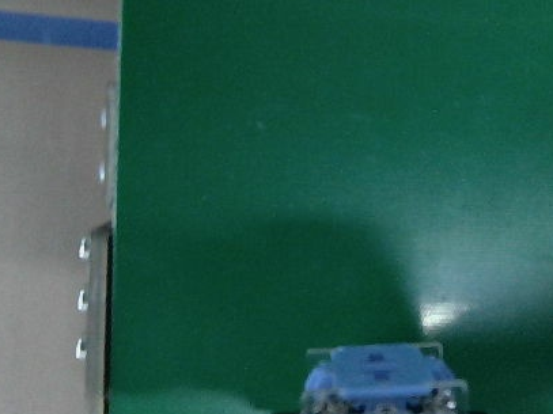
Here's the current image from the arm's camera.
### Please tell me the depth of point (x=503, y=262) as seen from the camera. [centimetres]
around 17.8 centimetres

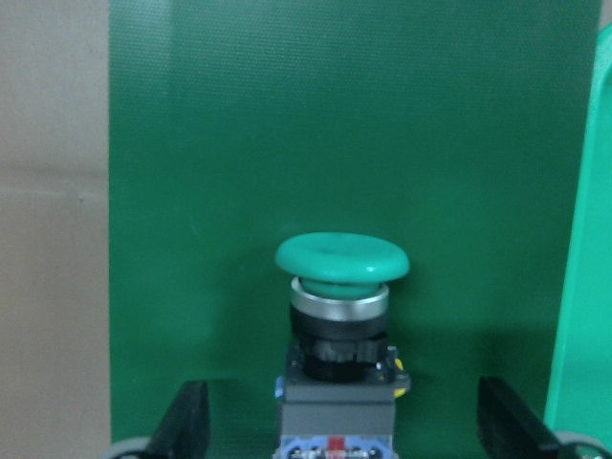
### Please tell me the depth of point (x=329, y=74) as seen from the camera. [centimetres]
around 13.2 centimetres

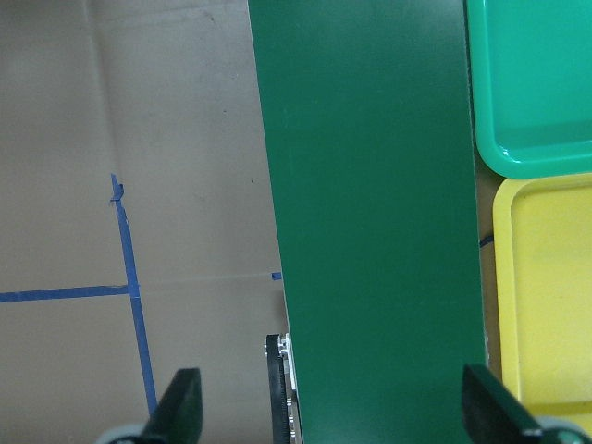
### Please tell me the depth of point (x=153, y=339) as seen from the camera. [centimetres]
around 42.6 centimetres

